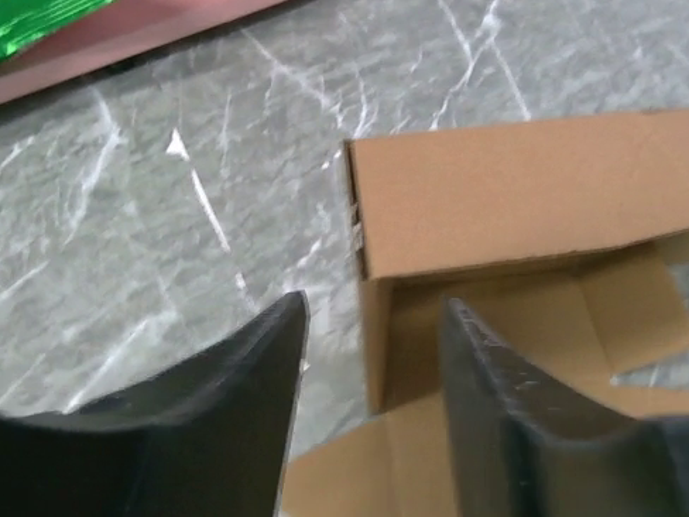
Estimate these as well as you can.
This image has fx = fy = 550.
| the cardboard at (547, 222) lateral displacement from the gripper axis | 2.0 inches to the right. |
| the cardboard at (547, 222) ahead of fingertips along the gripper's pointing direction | 1.2 inches. |
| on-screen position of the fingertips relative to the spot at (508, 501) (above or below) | Above. |
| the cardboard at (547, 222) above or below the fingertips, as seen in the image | Above. |
